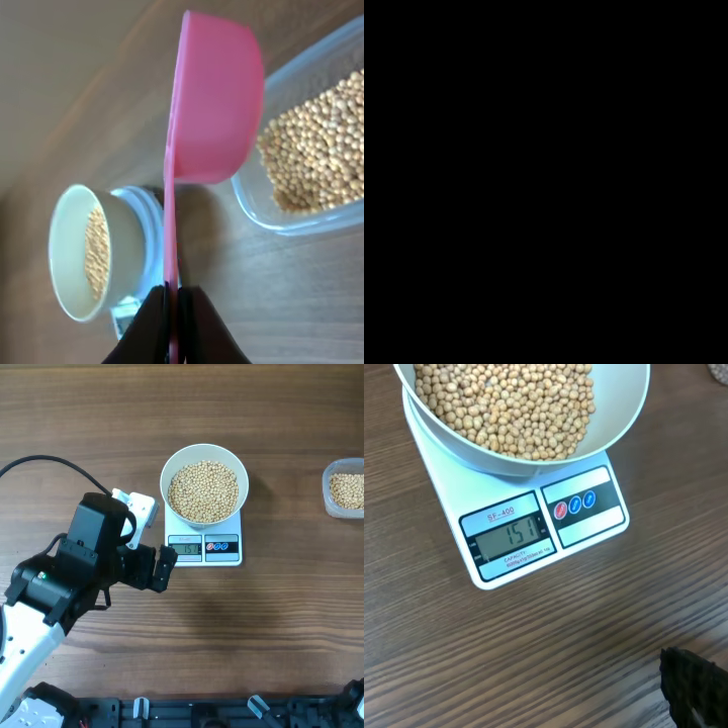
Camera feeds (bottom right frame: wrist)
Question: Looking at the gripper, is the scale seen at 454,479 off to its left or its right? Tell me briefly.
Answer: Looks like left.

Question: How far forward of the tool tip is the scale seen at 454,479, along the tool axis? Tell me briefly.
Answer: The scale seen at 454,479: 18.1 cm.

